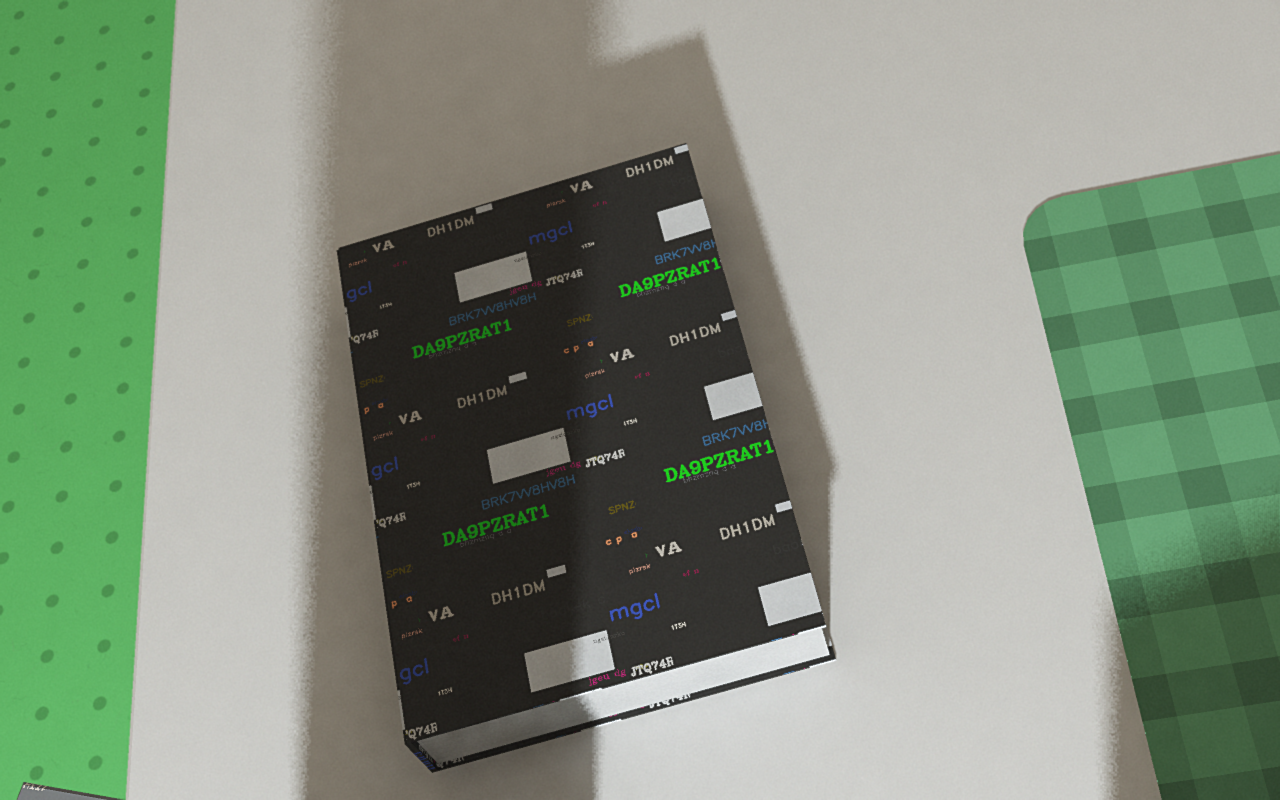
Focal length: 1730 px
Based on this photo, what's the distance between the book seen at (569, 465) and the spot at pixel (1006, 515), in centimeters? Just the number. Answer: 13.6
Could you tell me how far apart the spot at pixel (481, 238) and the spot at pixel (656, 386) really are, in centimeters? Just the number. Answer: 9.0
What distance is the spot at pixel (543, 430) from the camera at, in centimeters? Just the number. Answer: 55.1
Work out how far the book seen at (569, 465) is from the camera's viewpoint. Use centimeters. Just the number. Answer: 54.2
